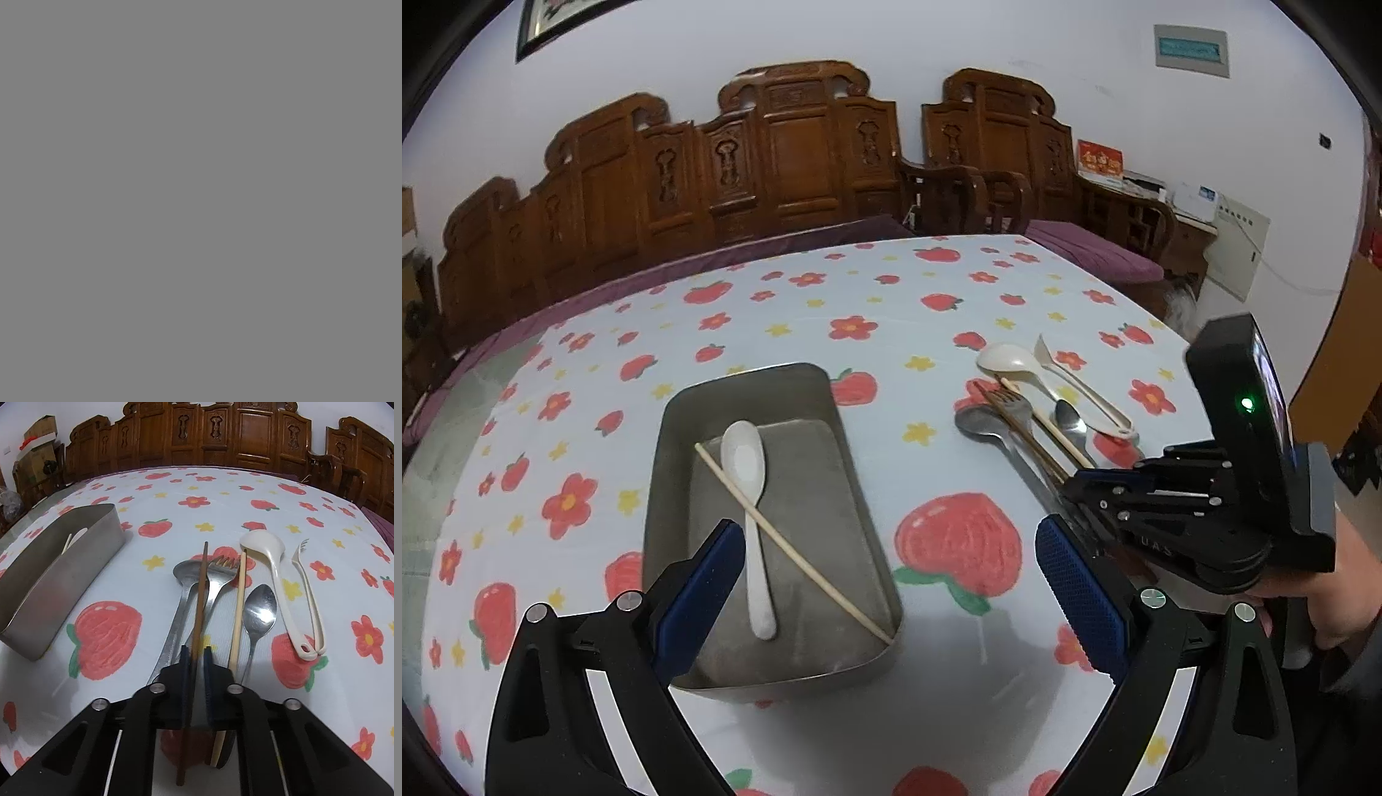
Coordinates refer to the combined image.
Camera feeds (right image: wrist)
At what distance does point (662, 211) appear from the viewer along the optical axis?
95.4 cm

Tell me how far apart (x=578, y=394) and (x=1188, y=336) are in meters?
2.13

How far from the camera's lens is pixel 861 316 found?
16.91 inches

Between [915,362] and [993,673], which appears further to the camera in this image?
[915,362]

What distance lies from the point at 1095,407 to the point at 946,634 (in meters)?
0.24

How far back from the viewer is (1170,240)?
0.92m

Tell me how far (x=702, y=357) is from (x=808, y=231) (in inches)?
35.78

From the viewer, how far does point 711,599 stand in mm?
82

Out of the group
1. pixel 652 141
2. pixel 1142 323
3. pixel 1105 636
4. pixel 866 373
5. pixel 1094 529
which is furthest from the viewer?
pixel 652 141

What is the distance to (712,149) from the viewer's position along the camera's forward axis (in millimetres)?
916

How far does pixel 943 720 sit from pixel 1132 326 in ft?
1.65

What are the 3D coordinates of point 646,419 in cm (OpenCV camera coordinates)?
(-23.2, 0.3, 30.4)

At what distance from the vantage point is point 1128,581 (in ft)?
0.24

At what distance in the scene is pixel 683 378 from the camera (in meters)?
0.35

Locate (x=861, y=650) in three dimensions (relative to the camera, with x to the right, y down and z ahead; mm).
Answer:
(-16, 124, 171)

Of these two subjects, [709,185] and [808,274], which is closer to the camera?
[808,274]

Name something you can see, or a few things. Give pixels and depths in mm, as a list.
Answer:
- white spoon (748, 490): 237 mm
- metal tray (844, 490): 251 mm
- pale chopstick (790, 548): 209 mm
- bench (810, 153): 1021 mm

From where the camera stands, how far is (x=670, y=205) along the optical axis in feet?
3.13
